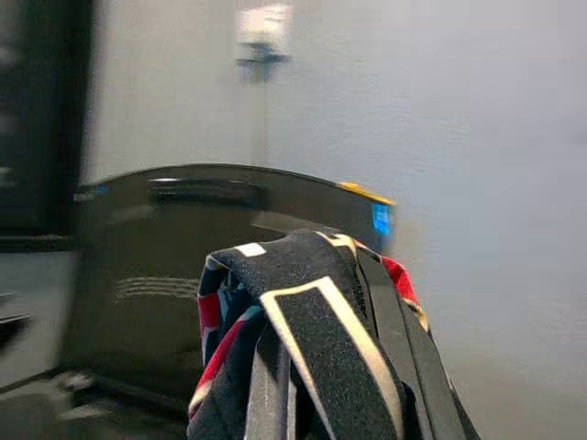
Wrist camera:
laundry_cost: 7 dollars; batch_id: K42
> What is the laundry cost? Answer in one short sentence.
The laundry cost is 7 dollars.
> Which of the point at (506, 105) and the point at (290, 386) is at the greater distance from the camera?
The point at (506, 105)
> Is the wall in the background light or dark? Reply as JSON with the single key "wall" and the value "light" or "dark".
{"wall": "light"}
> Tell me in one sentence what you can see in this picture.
A bunched-up dark cloth with cream and red markings fills the foreground, with a blurry dark object with a curved top edge and a pale grey wall behind it.
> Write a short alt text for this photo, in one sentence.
Dark patterned fabric bunched up in front of a blurry dark object and a plain wall.
